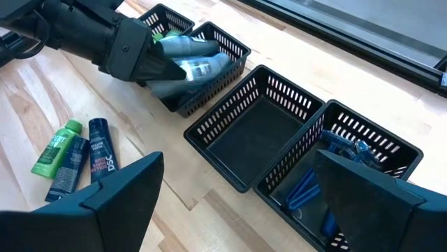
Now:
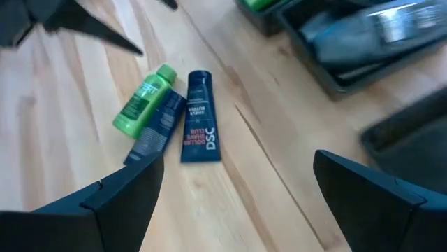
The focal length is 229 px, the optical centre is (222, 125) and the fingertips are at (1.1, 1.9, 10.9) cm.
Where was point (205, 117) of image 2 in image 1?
[104, 149]
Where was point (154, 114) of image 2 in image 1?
[65, 156]
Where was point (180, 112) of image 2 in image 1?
[86, 150]
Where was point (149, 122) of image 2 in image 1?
[62, 163]
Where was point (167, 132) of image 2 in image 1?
[78, 166]
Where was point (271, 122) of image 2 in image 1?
[150, 140]
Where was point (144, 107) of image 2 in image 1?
[56, 153]
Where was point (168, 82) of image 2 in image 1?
[75, 132]
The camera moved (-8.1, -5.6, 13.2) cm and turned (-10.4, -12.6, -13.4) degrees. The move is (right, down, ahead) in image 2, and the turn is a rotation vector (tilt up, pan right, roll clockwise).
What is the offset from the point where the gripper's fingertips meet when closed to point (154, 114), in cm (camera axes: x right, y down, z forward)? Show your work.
Match in image 1: (65, 156)
Lens distortion: small
With the camera's turn undone = (65, 156) rotated by (10.4, 12.6, 13.4) degrees = (131, 86)
Parallax in y = 86 - 114 = -28 px
Pixels from centre = 86 - 125 = -39 px
Depth = (focal length × move down - pixels from centre × move ahead) / parallax = (229 × (-5.6) - (-39) × 13.2) / (-28) = (-1282.4 - (-514.8)) / (-28) = -767.6 / (-28) = 27.4 cm
Right of the camera = (x - centre x) × depth / focal length = (154 - 222) × 27.4 / 229 = -8.1 cm
Down from the camera = (y - centre y) × depth / focal length = (114 - 125) × 27.4 / 229 = -1.3 cm
Offset = (right, down, depth) - fingertips = (-8.1, -1.3, 27.4) - (1.1, 1.9, 10.9) = (-9.2, -3.2, 16.5) cm
Between the fingers? no
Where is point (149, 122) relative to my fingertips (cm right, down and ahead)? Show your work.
Match in image 1: (62, 163)
Lens distortion: small
With the camera's turn undone = (62, 163) rotated by (10.4, 12.6, 13.4) degrees = (128, 91)
Parallax in y = 91 - 122 = -31 px
Pixels from centre = 91 - 125 = -34 px
Depth = (focal length × move down - pixels from centre × move ahead) / parallax = (229 × (-5.6) - (-34) × 13.2) / (-31) = (-1282.4 - (-448.8)) / (-31) = -833.6 / (-31) = 26.9 cm
Right of the camera = (x - centre x) × depth / focal length = (149 - 222) × 26.9 / 229 = -8.6 cm
Down from the camera = (y - centre y) × depth / focal length = (122 - 125) × 26.9 / 229 = -0.4 cm
Offset = (right, down, depth) - fingertips = (-8.6, -0.4, 26.9) - (1.1, 1.9, 10.9) = (-9.7, -2.3, 16.0) cm
Between the fingers? no
